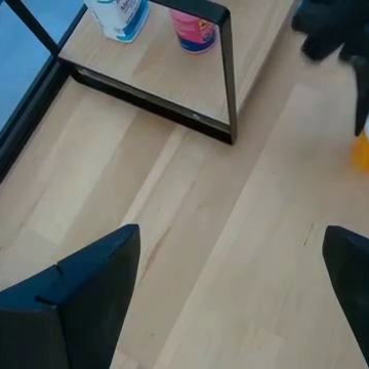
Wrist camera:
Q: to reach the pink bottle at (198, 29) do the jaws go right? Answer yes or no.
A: No.
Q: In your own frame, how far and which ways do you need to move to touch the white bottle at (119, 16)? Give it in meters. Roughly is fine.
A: 0.08 meters to the left, then 0.10 meters up, then 0.24 meters forward.
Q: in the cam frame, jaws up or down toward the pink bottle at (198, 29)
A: Up.
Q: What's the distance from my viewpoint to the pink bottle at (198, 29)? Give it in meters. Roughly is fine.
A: 0.28 meters.
